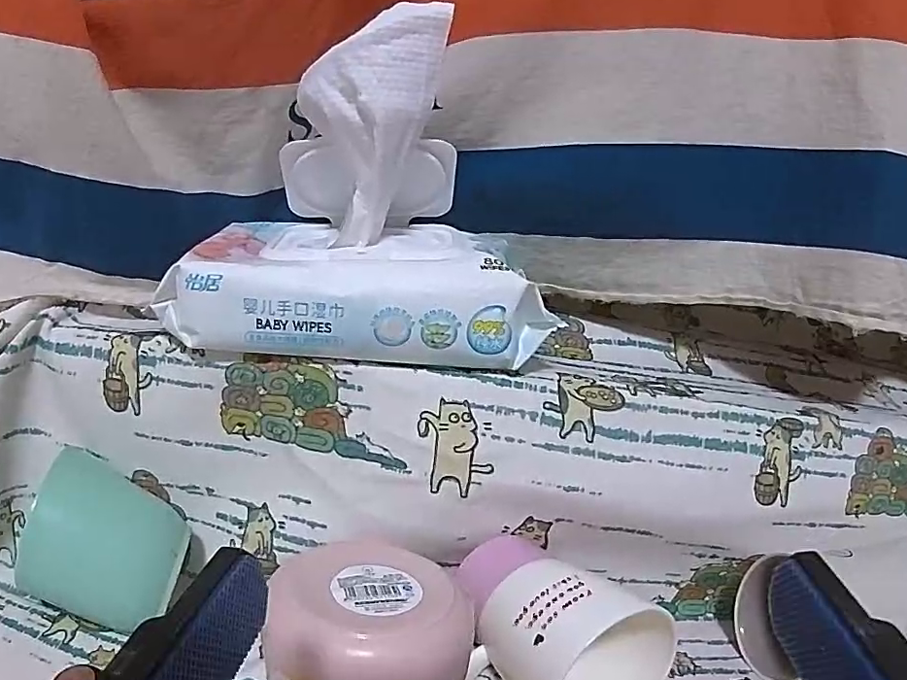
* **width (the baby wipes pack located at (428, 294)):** 60 mm
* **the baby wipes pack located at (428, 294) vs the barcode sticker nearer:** The barcode sticker
